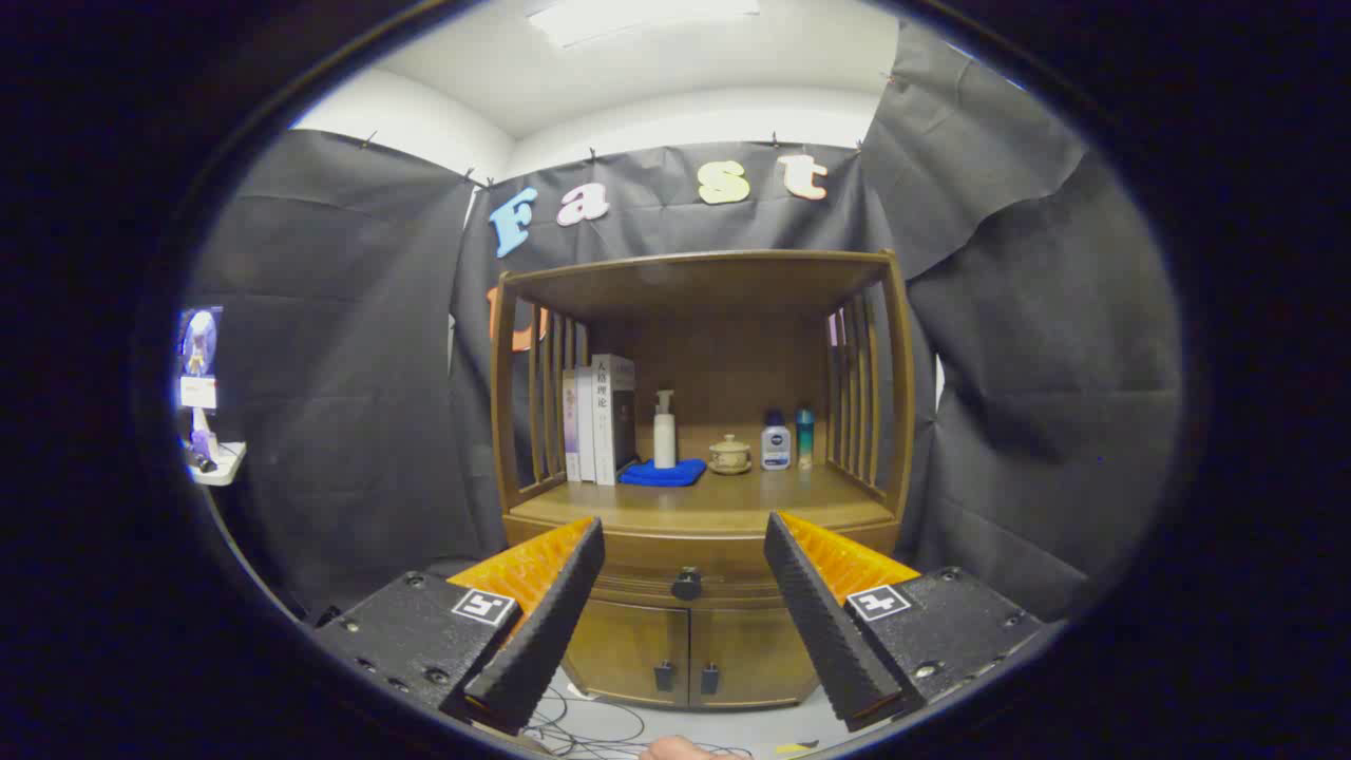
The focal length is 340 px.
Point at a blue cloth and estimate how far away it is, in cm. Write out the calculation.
Location: (678, 476)
Edges: (621, 472), (702, 472)
Apparent size = 702 - 621 = 81 px
Real size ≈ 14.9 cm
Depth = focal length · real size / apparent size = 340 · 14.9 / 81 = 62.5 cm
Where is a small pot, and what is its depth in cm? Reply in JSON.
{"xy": [729, 460], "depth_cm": 63.0}
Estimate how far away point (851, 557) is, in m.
0.092
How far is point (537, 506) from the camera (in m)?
0.442
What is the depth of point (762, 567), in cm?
34.9
